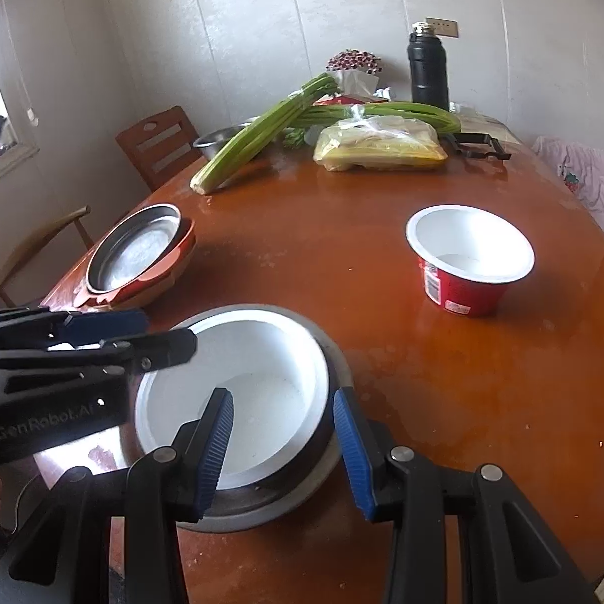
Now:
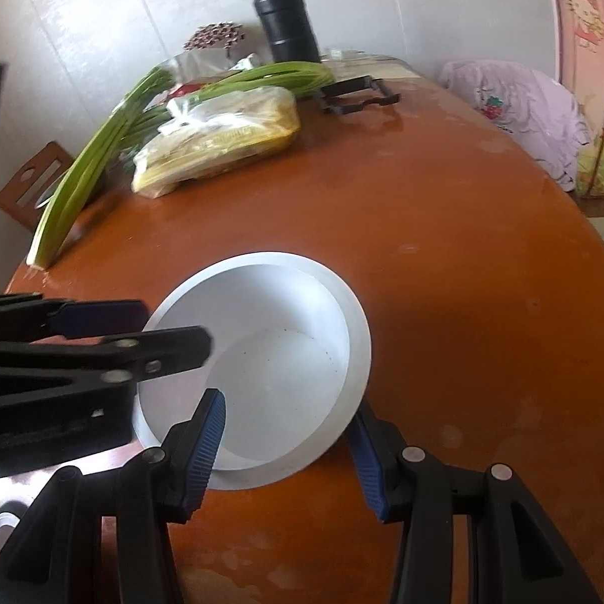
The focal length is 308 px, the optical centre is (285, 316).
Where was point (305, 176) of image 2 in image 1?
[451, 189]
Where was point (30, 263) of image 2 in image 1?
[195, 183]
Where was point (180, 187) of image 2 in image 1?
[352, 169]
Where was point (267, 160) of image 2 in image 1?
[421, 172]
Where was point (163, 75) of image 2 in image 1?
[331, 81]
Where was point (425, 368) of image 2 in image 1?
[532, 293]
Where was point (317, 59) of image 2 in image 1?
[447, 109]
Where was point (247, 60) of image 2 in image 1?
[386, 91]
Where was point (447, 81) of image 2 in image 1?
[538, 152]
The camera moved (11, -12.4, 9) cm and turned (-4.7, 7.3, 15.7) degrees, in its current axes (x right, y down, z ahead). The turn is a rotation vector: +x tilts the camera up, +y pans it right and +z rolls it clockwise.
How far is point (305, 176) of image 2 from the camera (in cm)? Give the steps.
In image 1: (451, 189)
Lens distortion: too large to triangulate
Estimated depth ≈ 28.1 cm
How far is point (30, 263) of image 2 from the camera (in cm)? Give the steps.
In image 1: (195, 183)
Lens distortion: too large to triangulate
Estimated depth ≈ 33.4 cm
